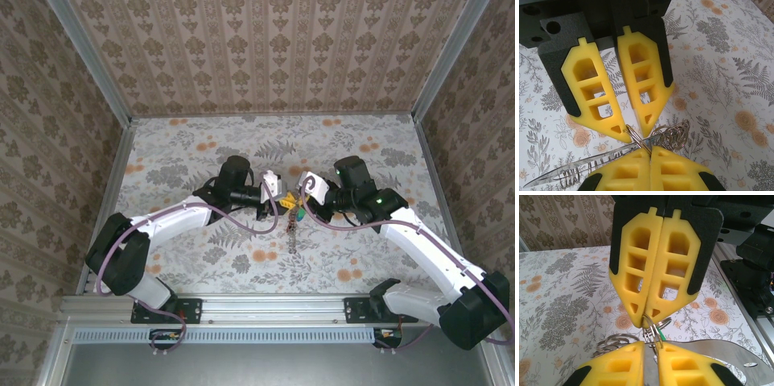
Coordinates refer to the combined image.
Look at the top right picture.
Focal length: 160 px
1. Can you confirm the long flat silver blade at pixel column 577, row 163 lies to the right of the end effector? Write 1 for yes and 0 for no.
0
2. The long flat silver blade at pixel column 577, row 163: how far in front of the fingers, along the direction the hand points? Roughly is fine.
Something like 12 cm.
